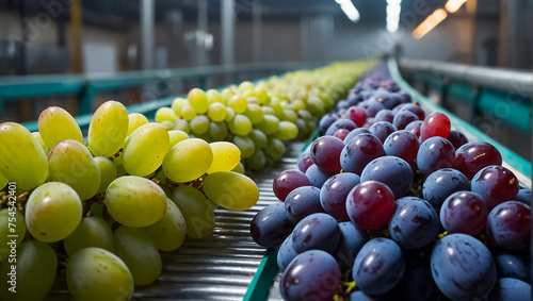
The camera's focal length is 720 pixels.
**Would a 40 mm slot accommodate the green grape at (x=135, y=201) widthwise?**
Yes.

**What's the minimum gripper opening that fits around the dark blue grape at (x=378, y=266)? [millimetres] No need to be exact.**
About 22 mm.

